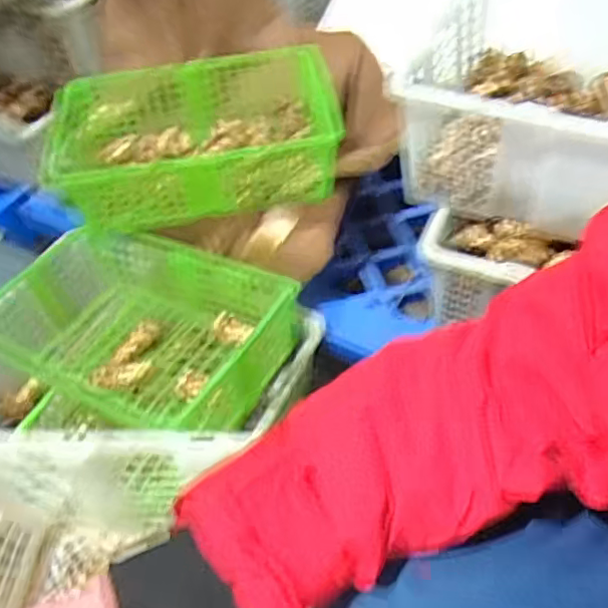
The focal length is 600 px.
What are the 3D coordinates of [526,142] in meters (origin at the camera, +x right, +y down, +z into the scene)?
(0.225, -0.163, 0.604)

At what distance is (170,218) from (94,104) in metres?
0.23

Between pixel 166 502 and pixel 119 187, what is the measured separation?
0.36 metres

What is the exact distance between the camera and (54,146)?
817 mm

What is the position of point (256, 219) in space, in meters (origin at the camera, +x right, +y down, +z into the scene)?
(-0.061, -0.108, 0.757)

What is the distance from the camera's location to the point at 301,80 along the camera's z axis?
2.686ft

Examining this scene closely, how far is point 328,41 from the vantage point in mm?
1062

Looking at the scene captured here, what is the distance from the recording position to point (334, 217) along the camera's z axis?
0.80 metres

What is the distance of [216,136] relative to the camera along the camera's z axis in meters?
0.82

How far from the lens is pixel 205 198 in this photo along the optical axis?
716 millimetres

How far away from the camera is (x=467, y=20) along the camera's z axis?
0.79 meters

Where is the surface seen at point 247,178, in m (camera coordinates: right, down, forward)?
(-0.068, -0.152, 0.718)

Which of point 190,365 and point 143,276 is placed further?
point 143,276

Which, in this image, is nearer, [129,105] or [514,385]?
[514,385]

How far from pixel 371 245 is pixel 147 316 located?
1.223 ft

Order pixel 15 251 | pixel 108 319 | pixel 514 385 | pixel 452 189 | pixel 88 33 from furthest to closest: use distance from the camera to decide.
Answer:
pixel 15 251 > pixel 88 33 > pixel 108 319 > pixel 452 189 > pixel 514 385

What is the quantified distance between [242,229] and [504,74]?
40.8 centimetres

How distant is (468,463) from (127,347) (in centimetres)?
50.4

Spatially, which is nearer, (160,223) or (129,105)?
(160,223)

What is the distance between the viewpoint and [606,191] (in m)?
0.60

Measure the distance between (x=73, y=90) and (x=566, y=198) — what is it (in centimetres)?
65.3

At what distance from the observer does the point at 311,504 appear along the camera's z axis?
0.994ft

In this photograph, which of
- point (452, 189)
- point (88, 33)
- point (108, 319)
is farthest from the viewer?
point (88, 33)
